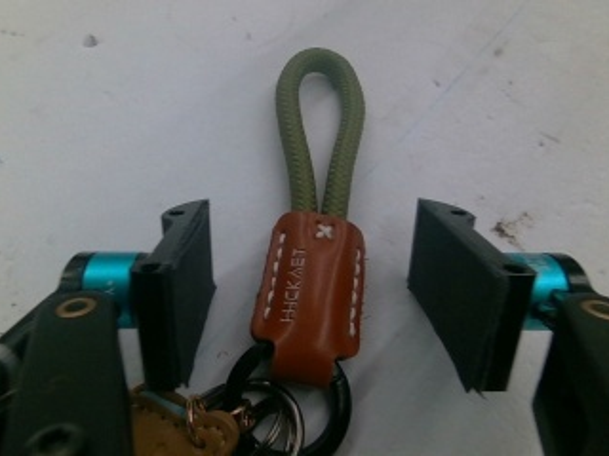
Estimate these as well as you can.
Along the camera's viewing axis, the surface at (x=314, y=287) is 3.7 in out.
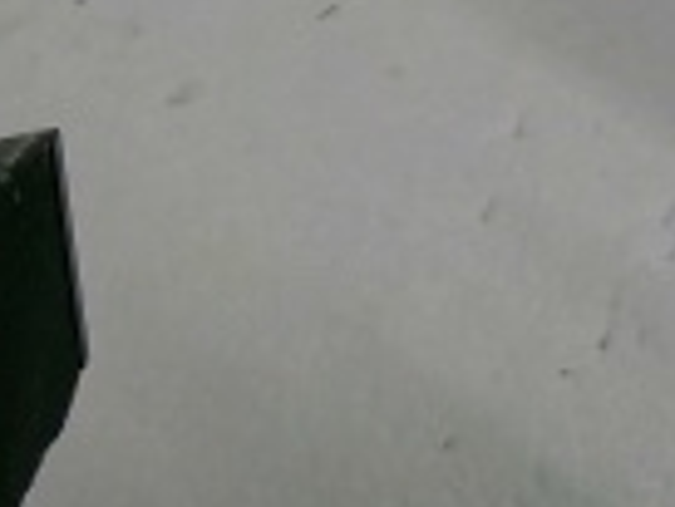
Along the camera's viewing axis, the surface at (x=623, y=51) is 7.3 in out.
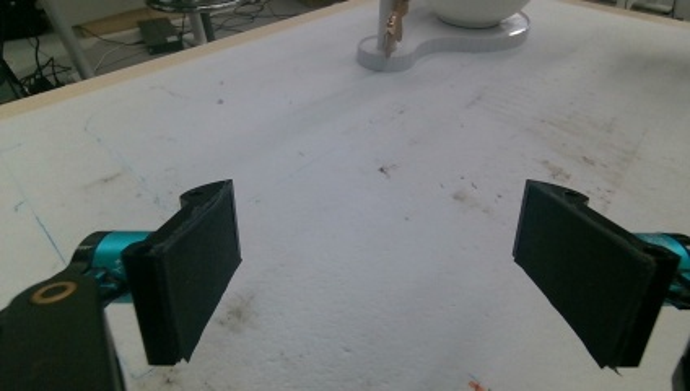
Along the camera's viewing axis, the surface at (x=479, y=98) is 12.1 in out.
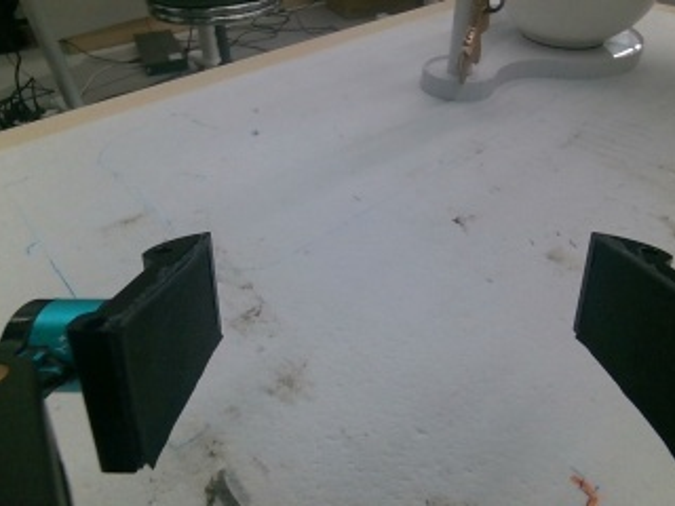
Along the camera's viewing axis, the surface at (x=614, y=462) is 5.9 in out.
